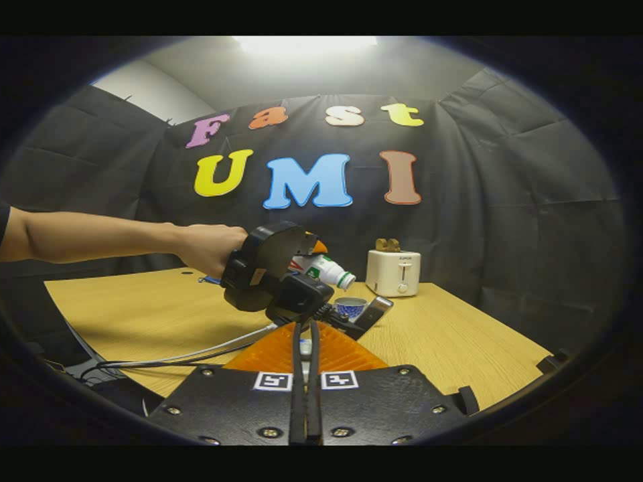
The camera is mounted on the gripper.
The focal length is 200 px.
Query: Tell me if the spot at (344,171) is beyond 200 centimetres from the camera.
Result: no
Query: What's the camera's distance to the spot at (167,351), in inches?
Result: 7.1 inches
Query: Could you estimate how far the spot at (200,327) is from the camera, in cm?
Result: 29.2 centimetres
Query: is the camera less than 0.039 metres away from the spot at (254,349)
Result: no
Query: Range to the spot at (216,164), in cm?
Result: 83.6 centimetres
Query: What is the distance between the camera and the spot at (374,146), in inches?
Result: 30.9 inches
